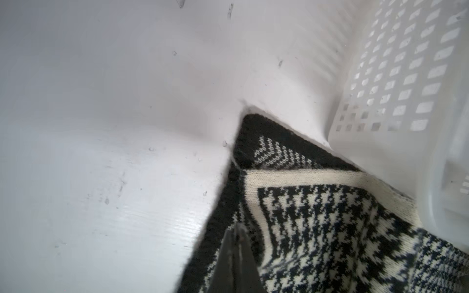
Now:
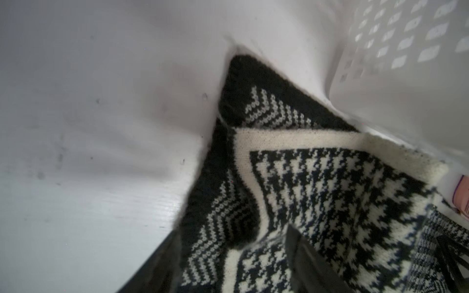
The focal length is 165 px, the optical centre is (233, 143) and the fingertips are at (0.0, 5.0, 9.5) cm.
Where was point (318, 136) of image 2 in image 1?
[318, 174]
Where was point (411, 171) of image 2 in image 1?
[398, 213]
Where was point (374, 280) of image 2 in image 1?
out of view
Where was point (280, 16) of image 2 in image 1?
[284, 82]
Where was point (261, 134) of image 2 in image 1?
[267, 174]
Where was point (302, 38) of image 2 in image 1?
[302, 96]
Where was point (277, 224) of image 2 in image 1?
[280, 253]
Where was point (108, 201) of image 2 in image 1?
[149, 223]
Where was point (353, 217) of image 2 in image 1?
[355, 250]
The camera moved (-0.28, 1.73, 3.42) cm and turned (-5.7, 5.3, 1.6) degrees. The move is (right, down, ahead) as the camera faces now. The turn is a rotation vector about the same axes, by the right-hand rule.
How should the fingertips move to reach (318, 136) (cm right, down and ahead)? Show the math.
Match in image 1: (318, 174)
Lens distortion: small
With the camera's turn undone = (318, 174) rotated by (5.7, -5.3, -1.6) degrees = (299, 154)
Parallax in x = 299 - 318 = -19 px
Pixels from centre = 299 - 233 = 66 px
Depth = (focal length * move right - pixels from centre * move ahead) / parallax = (165 * (-0.28) - 66 * 3.42) / (-19) = (-46.2 - 225.72) / (-19) = -271.92 / (-19) = 14.3 cm
Right of the camera = (x - centre x) * depth / focal length = (318 - 233) * 14.3 / 165 = 7.4 cm
Down from the camera = (y - centre y) * depth / focal length = (136 - 143) * 14.3 / 165 = -0.6 cm
Offset = (right, down, depth) - fingertips = (7.4, -0.6, 14.3) - (0.0, 5.0, 9.5) = (7.4, -5.6, 4.8) cm
Between the fingers? no
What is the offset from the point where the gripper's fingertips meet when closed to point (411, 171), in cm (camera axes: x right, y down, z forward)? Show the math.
Match in image 1: (398, 213)
Lens distortion: small
With the camera's turn undone = (398, 213) rotated by (5.7, -5.3, -1.6) degrees = (367, 186)
Parallax in x = 367 - 411 = -44 px
Pixels from centre = 367 - 233 = 134 px
Depth = (focal length * move right - pixels from centre * move ahead) / parallax = (165 * (-0.28) - 134 * 3.42) / (-44) = (-46.2 - 458.28) / (-44) = -504.48 / (-44) = 11.5 cm
Right of the camera = (x - centre x) * depth / focal length = (411 - 233) * 11.5 / 165 = 12.4 cm
Down from the camera = (y - centre y) * depth / focal length = (171 - 143) * 11.5 / 165 = 2.0 cm
Offset = (right, down, depth) - fingertips = (12.4, 2.0, 11.5) - (0.0, 5.0, 9.5) = (12.4, -3.0, 2.0) cm
Between the fingers? no
